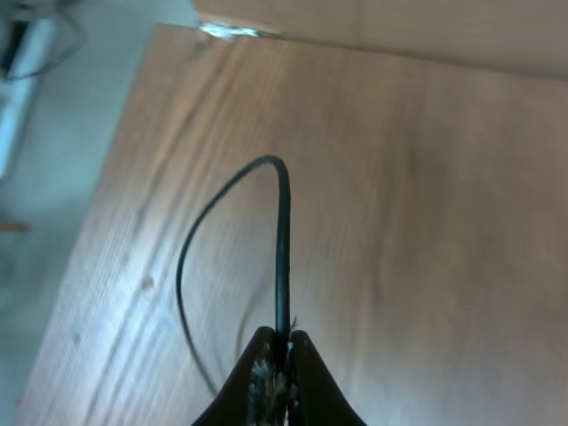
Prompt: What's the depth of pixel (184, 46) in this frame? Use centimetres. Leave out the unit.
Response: 36.1

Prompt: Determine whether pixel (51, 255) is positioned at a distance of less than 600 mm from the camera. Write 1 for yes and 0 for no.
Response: 0

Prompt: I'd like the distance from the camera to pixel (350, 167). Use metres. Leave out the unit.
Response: 0.303

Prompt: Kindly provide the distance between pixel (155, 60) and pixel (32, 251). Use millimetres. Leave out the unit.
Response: 1046

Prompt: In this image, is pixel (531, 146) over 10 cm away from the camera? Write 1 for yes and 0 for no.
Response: 1

